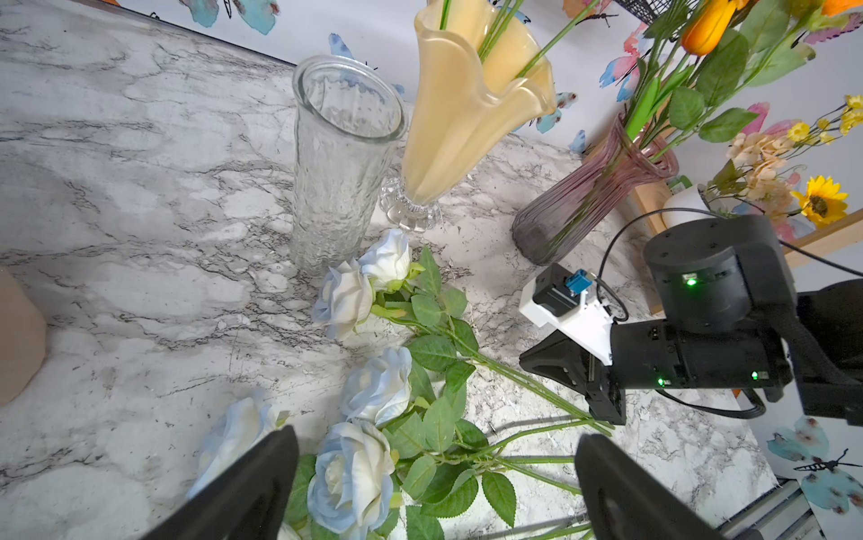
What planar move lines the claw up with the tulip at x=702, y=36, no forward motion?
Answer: Right by 275 millimeters, up by 153 millimeters.
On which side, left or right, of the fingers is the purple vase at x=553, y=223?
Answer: Right.
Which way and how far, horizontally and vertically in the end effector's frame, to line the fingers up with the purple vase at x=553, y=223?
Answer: Right by 166 millimeters, down by 45 millimeters.
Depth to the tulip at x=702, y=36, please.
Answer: 311 millimeters.
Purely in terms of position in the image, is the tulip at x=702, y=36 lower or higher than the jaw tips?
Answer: Higher.
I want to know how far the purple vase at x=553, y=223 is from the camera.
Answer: 428 millimeters.
